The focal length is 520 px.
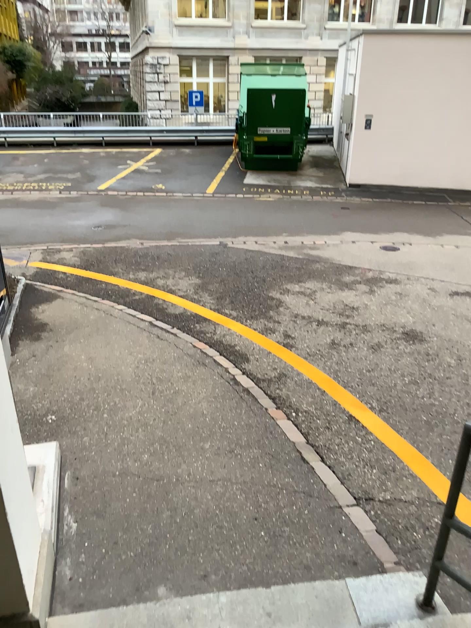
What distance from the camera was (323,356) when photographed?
4672 mm

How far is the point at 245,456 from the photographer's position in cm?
334

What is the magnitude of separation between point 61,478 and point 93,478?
0.59 feet

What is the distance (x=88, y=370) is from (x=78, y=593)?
2107 mm

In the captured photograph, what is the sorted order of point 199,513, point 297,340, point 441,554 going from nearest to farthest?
point 441,554
point 199,513
point 297,340

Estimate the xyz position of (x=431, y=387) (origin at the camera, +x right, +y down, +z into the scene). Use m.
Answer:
(1.58, 0.65, 4.19)

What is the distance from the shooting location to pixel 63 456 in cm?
324

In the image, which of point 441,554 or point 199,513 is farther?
point 199,513

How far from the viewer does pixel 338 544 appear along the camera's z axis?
8.79ft

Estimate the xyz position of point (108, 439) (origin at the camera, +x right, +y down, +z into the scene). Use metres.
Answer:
(-0.84, 0.87, 3.46)

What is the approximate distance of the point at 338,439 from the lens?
3.56 m

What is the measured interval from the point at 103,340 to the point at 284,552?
109 inches

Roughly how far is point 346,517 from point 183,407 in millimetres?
1456

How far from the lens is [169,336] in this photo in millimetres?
4922

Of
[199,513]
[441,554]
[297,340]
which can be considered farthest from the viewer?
[297,340]

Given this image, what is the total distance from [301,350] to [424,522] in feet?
6.86

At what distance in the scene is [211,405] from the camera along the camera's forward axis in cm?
389

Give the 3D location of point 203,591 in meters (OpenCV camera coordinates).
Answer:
(-0.14, 1.32, 2.43)

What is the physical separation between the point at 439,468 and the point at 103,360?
2735 millimetres

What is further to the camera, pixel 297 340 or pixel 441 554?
pixel 297 340

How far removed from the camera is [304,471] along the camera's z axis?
3.22 m

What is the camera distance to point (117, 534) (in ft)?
8.96
